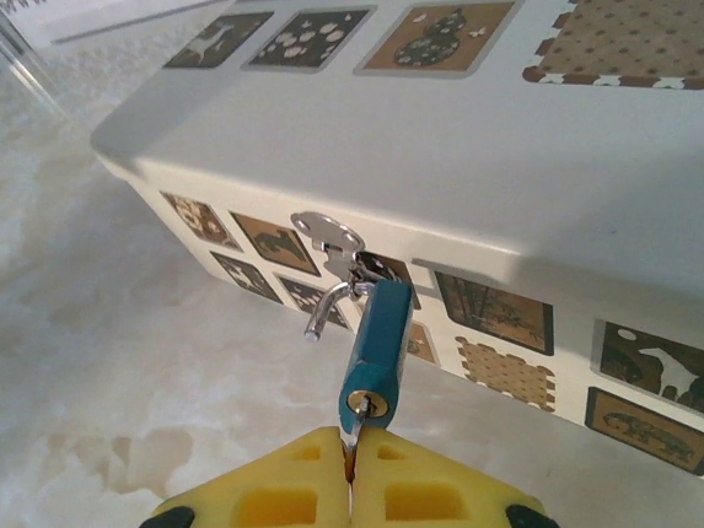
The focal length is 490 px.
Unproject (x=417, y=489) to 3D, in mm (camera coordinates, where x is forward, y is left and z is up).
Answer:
(71, -10, -33)

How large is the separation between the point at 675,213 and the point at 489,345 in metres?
0.060

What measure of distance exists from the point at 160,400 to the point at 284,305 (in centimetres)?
6.5

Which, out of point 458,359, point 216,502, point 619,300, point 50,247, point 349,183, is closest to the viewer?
point 216,502

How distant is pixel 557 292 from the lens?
94 mm

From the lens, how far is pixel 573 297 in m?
0.093

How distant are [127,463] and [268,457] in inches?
5.45

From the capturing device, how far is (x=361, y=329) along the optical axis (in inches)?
3.81

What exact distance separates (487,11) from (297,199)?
8.0 cm

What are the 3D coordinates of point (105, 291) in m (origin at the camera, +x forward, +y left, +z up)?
(0.257, 0.133, -0.015)

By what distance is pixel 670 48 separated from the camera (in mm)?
108

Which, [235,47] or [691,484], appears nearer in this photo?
[691,484]

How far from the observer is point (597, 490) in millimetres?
132

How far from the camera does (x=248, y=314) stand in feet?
0.702

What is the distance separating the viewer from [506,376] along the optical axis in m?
0.143

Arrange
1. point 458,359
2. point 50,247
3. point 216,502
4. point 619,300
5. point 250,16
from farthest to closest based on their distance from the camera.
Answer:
point 50,247 > point 250,16 > point 458,359 > point 619,300 > point 216,502

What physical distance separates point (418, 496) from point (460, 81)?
9.8cm

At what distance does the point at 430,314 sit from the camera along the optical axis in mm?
136

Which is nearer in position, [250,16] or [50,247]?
[250,16]

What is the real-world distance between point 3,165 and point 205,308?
32.2 centimetres

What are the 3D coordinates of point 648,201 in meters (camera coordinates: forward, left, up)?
(0.086, -0.053, 0.011)

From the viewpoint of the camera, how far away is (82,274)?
27.3 centimetres

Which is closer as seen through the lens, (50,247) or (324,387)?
(324,387)
